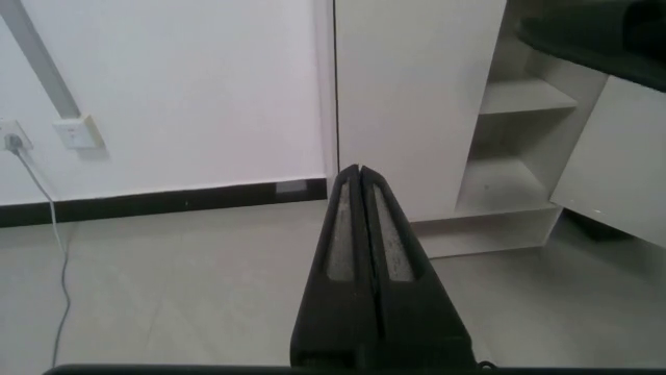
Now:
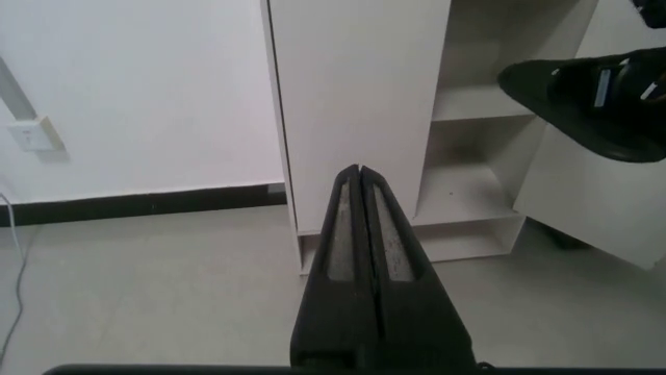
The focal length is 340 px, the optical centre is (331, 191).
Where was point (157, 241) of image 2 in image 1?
[194, 236]
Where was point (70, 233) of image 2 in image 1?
[107, 230]
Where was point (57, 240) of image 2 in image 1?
[96, 236]
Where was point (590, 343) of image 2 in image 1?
[630, 332]
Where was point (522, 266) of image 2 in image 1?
[555, 257]
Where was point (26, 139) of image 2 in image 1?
[70, 136]
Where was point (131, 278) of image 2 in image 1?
[172, 273]
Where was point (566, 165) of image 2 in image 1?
[608, 156]
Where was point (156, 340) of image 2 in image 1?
[203, 332]
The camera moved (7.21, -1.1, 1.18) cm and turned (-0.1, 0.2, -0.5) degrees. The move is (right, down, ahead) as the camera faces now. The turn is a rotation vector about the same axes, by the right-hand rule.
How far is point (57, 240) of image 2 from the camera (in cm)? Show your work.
In image 1: (96, 236)
Lens distortion: small
With the camera's turn undone = (96, 236) rotated by (0.1, -0.2, 0.5) degrees = (94, 233)
Disparity in x = 94 - 57 = 37 px
Pixels from centre = 94 - 331 = -237 px
Depth = (focal length * move right - pixels from centre * move ahead) / disparity = (340 * 7.21 - (-237) * 1.18) / 37 = (2451.4 - (-279.66)) / 37 = 2731.06 / 37 = 73.8 cm
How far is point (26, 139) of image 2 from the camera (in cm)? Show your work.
In image 1: (70, 136)
Lens distortion: small
With the camera's turn undone = (70, 136) rotated by (0.1, -0.2, 0.5) degrees = (69, 133)
Disparity in x = 69 - 26 = 43 px
Pixels from centre = 69 - 331 = -262 px
Depth = (focal length * move right - pixels from centre * move ahead) / disparity = (340 * 7.21 - (-262) * 1.18) / 43 = (2451.4 - (-309.16)) / 43 = 2760.56 / 43 = 64.2 cm
